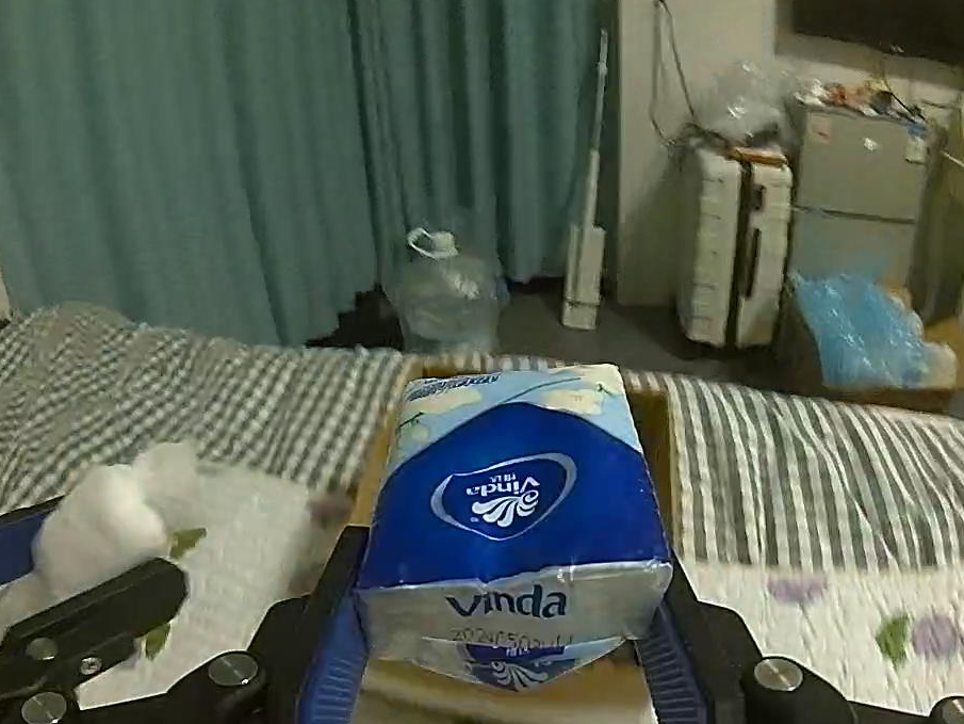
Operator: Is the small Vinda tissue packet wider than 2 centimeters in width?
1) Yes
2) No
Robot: 1
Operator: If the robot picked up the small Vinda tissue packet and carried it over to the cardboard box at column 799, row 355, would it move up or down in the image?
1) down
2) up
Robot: 2
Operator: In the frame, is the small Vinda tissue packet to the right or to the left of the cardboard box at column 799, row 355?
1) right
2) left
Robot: 2
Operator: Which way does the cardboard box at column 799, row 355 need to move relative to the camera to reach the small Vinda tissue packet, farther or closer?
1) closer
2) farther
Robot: 1
